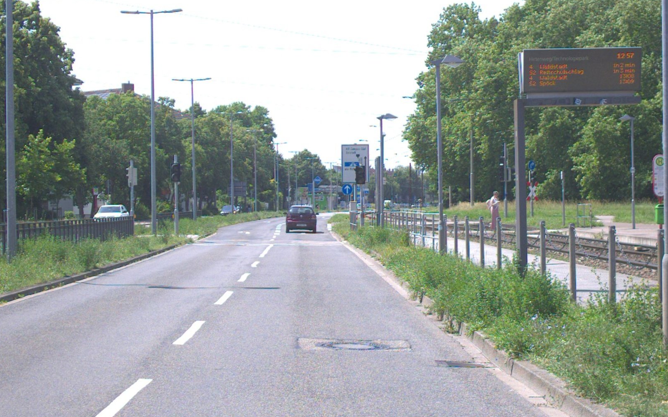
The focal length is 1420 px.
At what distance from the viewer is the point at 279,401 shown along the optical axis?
11.2m

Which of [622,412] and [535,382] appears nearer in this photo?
[622,412]

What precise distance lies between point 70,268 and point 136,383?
49.6ft

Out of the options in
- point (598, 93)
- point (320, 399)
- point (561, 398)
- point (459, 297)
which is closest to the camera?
point (561, 398)

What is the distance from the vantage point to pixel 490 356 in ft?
48.8

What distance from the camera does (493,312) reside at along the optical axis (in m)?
15.8

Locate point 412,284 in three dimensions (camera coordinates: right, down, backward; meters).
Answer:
(1.44, 1.39, -25.95)

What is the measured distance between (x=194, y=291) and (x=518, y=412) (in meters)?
15.3

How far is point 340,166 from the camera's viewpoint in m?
77.4

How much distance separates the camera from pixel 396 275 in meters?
30.7

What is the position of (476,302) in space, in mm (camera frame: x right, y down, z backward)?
(1650, 1086, -16481)

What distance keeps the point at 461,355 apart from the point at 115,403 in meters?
5.02

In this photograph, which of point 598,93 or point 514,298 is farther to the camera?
point 598,93

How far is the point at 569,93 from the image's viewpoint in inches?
772

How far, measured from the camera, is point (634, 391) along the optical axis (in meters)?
10.1

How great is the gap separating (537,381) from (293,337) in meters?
5.21

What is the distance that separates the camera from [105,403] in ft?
35.9

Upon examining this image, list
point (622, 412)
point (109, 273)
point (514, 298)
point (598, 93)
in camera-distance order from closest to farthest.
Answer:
point (622, 412) → point (514, 298) → point (598, 93) → point (109, 273)

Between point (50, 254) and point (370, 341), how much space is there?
1405 centimetres

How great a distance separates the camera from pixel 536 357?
1276 centimetres

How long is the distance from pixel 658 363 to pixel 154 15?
44825 millimetres

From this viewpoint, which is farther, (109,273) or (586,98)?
(109,273)

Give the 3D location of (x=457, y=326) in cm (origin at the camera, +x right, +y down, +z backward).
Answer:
(146, 138, -1674)
